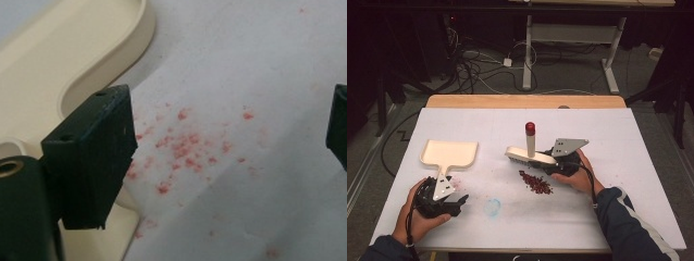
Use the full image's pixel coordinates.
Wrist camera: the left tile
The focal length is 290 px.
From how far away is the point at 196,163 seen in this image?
0.133 metres

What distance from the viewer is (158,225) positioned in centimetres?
12.8

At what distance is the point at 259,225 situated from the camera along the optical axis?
11.2 cm

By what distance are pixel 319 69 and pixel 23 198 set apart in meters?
0.123

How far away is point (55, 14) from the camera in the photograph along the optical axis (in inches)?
8.41

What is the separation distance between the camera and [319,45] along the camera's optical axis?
0.132 metres

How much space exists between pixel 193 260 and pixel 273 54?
10.0cm

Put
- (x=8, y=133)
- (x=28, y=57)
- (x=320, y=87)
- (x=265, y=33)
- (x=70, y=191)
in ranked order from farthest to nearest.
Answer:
(x=28, y=57) → (x=8, y=133) → (x=265, y=33) → (x=320, y=87) → (x=70, y=191)

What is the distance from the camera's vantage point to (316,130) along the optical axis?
11.7 cm

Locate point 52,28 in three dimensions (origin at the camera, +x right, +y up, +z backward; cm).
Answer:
(-8.1, 6.9, -20.9)

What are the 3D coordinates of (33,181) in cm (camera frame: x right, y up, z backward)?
(-3.1, -1.2, -7.2)

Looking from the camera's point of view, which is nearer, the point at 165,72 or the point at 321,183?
the point at 321,183

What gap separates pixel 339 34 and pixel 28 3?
0.221 meters

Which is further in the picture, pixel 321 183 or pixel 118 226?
pixel 118 226

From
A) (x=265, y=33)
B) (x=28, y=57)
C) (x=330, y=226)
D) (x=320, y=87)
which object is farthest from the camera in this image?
(x=28, y=57)

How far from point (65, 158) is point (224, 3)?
0.430 feet

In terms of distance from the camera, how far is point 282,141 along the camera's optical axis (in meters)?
0.121

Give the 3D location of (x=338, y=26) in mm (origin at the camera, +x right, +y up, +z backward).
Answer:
(80, 51, -131)

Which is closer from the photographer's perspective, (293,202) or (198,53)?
(293,202)

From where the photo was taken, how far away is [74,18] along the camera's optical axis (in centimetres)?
20.5

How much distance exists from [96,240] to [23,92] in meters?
0.110

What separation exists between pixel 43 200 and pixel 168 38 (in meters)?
0.125

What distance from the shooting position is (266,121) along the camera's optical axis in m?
0.127
